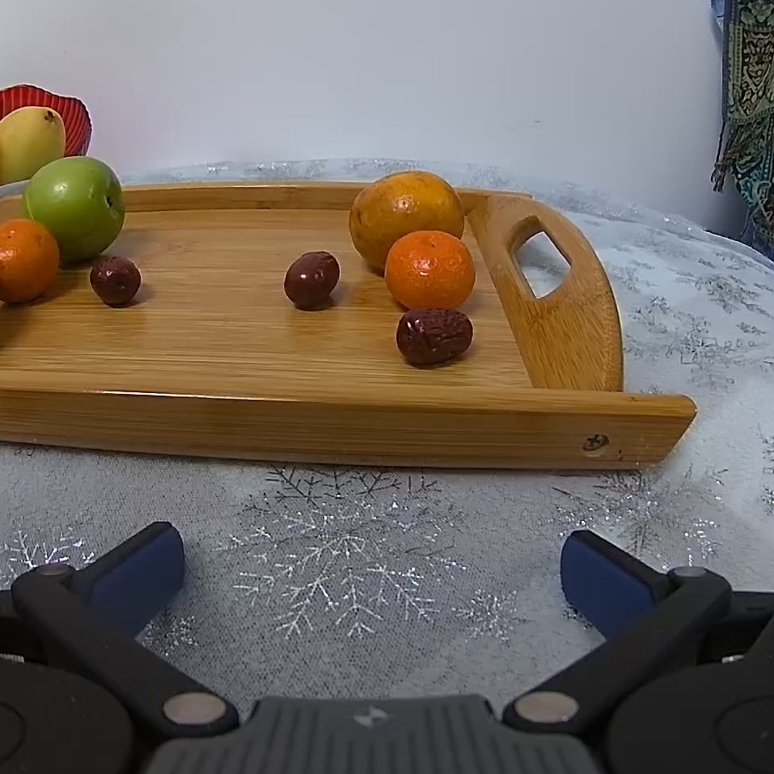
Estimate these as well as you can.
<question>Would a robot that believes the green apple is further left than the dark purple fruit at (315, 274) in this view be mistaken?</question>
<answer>no</answer>
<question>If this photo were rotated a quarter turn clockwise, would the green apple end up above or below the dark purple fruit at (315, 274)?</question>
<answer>above</answer>
